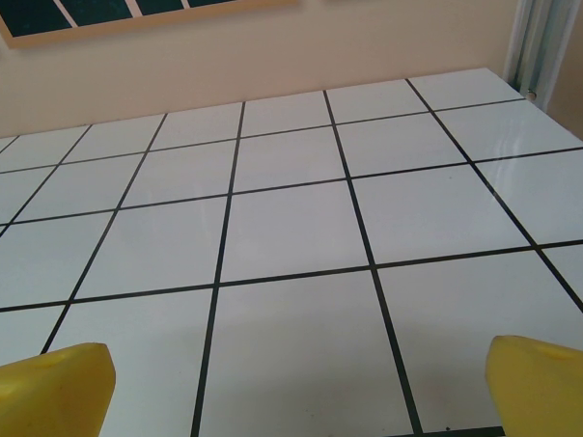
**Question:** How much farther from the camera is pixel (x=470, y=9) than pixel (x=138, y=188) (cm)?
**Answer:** 7.2

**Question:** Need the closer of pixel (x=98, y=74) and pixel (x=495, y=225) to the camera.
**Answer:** pixel (x=495, y=225)

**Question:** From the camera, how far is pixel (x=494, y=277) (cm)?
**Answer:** 22.1

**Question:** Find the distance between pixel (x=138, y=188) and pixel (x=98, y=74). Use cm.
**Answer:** 19.6

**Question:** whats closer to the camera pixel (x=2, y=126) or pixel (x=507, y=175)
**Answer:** pixel (x=507, y=175)

